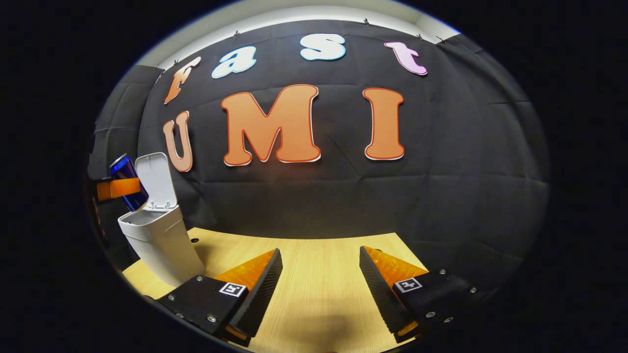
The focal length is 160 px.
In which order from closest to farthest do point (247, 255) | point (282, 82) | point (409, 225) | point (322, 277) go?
point (322, 277) < point (282, 82) < point (247, 255) < point (409, 225)

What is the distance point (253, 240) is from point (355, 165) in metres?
0.548

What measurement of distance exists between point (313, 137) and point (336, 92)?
0.650 ft

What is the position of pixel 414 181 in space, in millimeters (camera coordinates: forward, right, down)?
(523, 390, 3)

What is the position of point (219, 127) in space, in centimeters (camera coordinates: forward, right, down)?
(49.3, -36.8, -23.3)

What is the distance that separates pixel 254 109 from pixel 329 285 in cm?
68.1

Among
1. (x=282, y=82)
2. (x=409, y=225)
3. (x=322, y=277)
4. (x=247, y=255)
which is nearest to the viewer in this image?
(x=322, y=277)

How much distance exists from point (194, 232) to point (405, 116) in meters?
1.122

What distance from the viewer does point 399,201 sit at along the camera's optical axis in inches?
21.69

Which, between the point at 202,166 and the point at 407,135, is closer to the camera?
the point at 407,135

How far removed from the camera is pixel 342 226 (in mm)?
595

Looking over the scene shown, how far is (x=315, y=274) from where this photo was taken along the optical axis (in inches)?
16.25

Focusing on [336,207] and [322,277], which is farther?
[336,207]

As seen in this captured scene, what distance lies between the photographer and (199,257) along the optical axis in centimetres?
42.6

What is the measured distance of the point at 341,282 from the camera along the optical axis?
0.371 m

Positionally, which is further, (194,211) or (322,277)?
(194,211)

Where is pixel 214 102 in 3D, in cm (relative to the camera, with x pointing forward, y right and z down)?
(46.6, -40.5, -36.2)

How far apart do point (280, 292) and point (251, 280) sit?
0.372m

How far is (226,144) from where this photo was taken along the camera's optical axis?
51.1 centimetres

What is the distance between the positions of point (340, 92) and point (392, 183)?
1.345 ft

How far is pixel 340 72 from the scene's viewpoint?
1.395ft

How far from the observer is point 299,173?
53.2 cm

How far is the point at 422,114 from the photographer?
450mm
